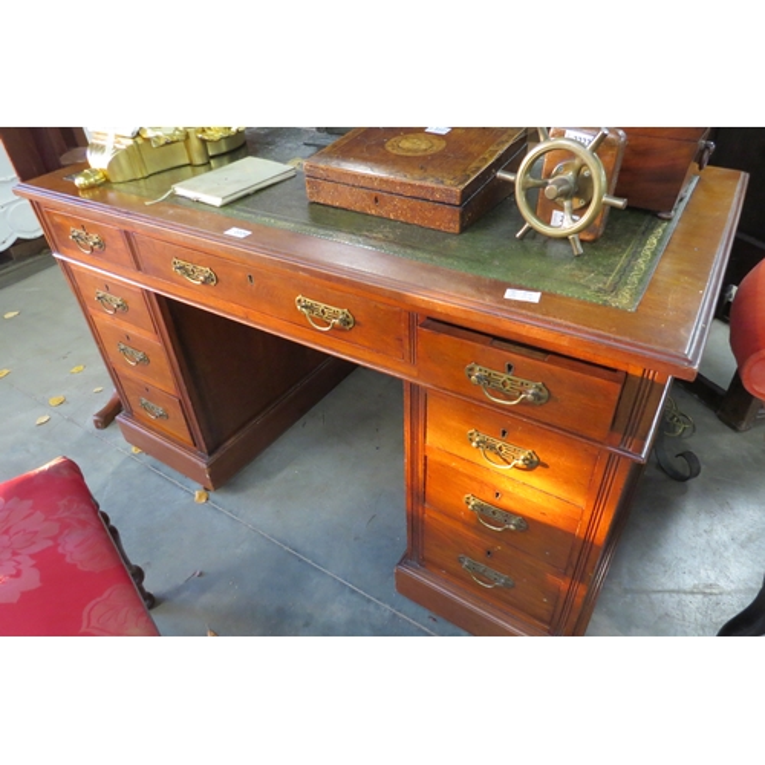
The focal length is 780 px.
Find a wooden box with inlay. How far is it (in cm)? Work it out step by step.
Position in the image: (416, 173)
Endpoints: (306, 178), (516, 167)
Apparent span = sqrt((516 - 306)^2 + (178 - 167)^2) = 210 px
True span ≈ 38.5 cm
Distance = focal length * true span / apparent span = 780 * 38.5 / 210 = 143.0 cm
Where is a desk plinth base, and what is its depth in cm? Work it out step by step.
Position in the image: (245, 436)
Endpoints: (159, 461), (355, 366)
Apparent span = sqrt((355 - 159)^2 + (461 - 366)^2) = 218 px
True span ≈ 61.4 cm
Distance = focal length * true span / apparent span = 780 * 61.4 / 218 = 219.7 cm
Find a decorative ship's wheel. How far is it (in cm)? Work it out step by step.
Position in the image: (565, 187)
Endpoints: (557, 237), (569, 138)
Apparent span = sqrt((569 - 557)^2 + (237 - 138)^2) = 100 px
True span ≈ 16.0 cm
Distance = focal length * true span / apparent span = 780 * 16.0 / 100 = 124.8 cm
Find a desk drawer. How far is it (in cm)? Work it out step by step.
Position in the image: (280, 297)
Endpoints: (139, 251), (406, 337)
Apparent span = sqrt((406 - 139)^2 + (337 - 251)^2) = 281 px
True span ≈ 51.4 cm
Distance = focal length * true span / apparent span = 780 * 51.4 / 281 = 142.7 cm
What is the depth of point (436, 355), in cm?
130.9
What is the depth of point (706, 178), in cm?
153.1
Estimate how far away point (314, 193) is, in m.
1.510
